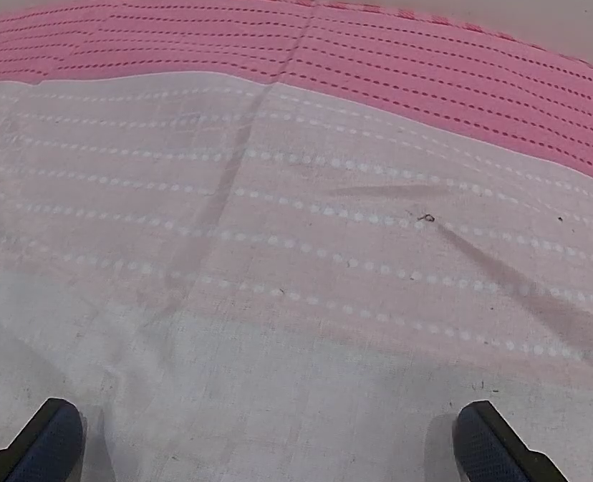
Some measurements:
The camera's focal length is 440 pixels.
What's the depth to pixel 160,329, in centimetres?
approximately 12.4cm

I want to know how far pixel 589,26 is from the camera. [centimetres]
approximately 26.9cm

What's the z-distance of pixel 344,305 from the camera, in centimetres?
approximately 13.3cm

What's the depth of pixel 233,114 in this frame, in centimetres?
approximately 19.5cm

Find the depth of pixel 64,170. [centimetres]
approximately 17.2cm

